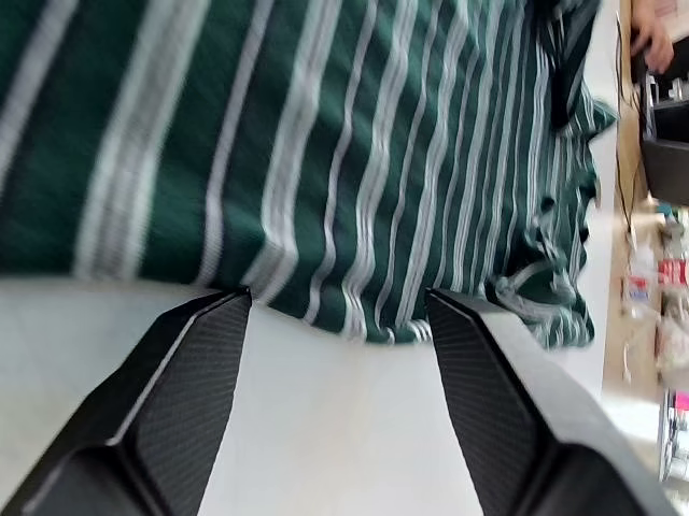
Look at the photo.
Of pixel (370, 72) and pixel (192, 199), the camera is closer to pixel (192, 199).
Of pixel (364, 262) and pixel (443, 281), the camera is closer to pixel (364, 262).
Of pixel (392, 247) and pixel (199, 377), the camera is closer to pixel (199, 377).
